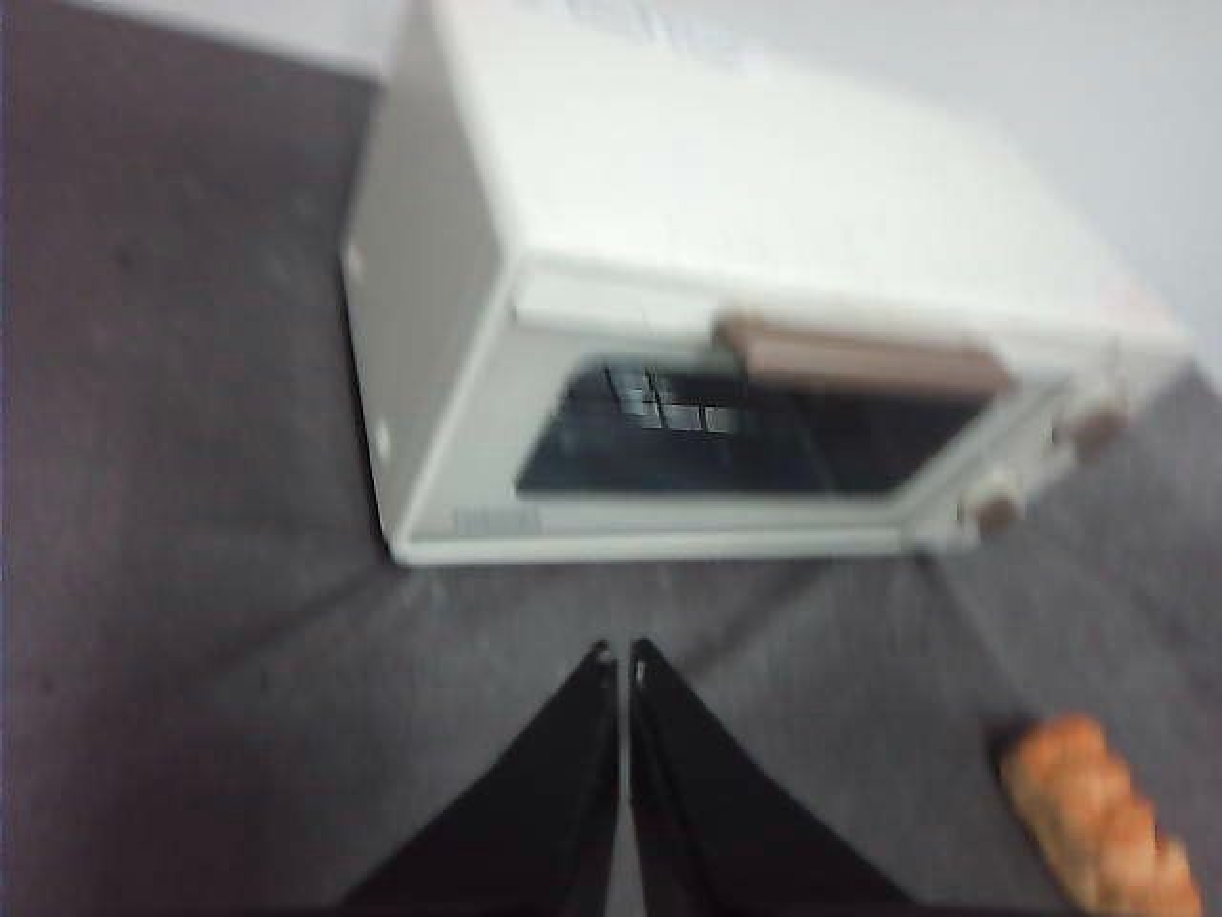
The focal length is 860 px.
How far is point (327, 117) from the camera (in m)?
0.614
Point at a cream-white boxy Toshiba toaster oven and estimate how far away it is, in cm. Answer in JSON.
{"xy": [697, 297], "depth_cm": 29.1}
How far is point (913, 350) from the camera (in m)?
0.327
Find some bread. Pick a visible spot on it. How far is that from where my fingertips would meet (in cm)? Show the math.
Where the fingertips would meet: at (624, 634), depth ≈ 13.3 cm
Bread: at (1104, 849), depth ≈ 41.3 cm
Ahead = object depth − fingertip depth = 41.3 − 13.3 = 28.0 cm
Right of the fingertips ≈ 22.7 cm
Down from the fingertips ≈ 15.8 cm
Straight-line distance = √(ahead² + right² + down²) = √(28.0² + 22.7² + 15.8²) = 39.4 cm
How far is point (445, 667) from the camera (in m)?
0.380
